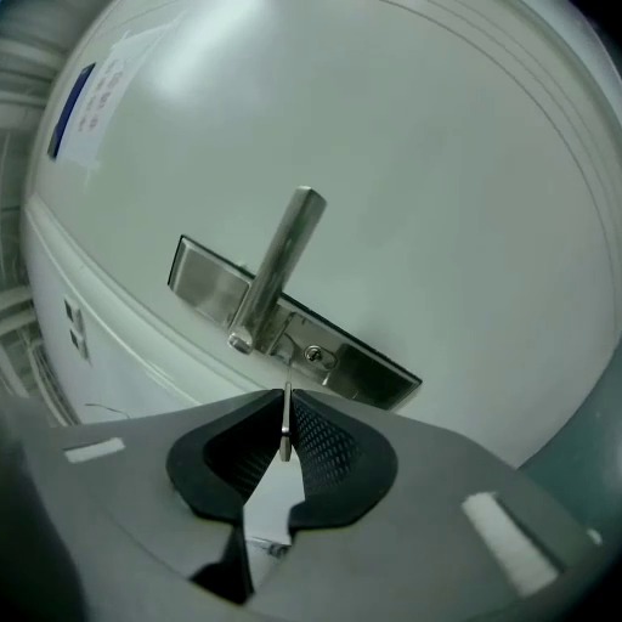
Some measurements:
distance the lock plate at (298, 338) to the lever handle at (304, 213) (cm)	11.8
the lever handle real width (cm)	1.9
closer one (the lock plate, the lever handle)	lever handle
